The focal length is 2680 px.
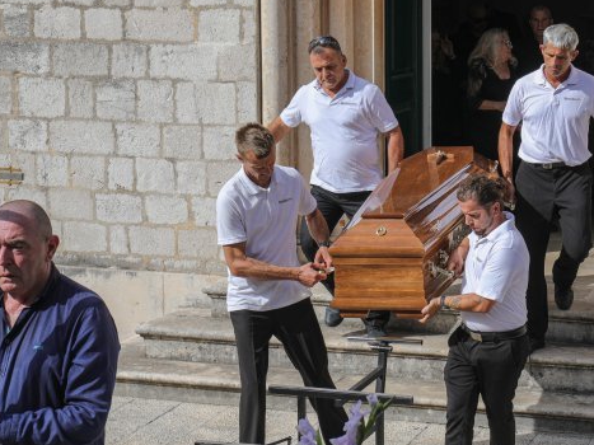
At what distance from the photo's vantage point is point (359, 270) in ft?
43.0

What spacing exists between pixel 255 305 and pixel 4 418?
15.7ft

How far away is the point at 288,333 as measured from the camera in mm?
12985

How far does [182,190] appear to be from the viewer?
18290mm

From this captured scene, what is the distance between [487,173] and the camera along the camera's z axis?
49.4 feet

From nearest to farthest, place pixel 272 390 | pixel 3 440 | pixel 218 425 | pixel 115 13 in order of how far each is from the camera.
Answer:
pixel 3 440 < pixel 272 390 < pixel 218 425 < pixel 115 13

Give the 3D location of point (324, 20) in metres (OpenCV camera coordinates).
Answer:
(0.19, -1.35, 17.88)

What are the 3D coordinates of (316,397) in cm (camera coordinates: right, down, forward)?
(9, 81, 1245)

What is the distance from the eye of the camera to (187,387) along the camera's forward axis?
16.1 m

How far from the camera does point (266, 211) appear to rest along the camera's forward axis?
42.3 ft

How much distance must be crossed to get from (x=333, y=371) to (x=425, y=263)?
3.32 m

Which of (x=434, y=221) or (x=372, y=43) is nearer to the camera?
(x=434, y=221)

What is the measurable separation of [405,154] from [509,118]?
167 inches

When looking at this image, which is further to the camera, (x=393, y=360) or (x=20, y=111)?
(x=20, y=111)

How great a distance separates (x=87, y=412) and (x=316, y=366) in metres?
4.97

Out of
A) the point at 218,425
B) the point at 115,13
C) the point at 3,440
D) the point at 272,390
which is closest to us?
the point at 3,440

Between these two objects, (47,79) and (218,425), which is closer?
(218,425)

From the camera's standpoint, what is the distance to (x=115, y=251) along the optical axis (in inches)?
739

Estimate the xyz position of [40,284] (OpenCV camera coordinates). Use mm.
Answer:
(-799, 192, 8351)

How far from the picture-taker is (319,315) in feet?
56.0

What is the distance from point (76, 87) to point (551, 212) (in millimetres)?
4746

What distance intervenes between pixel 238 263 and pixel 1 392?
4.51m

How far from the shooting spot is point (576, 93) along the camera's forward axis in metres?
14.9
